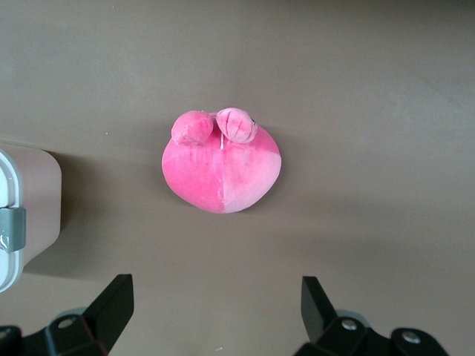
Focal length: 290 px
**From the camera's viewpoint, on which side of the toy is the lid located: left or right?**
left

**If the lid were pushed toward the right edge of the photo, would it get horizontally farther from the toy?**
no

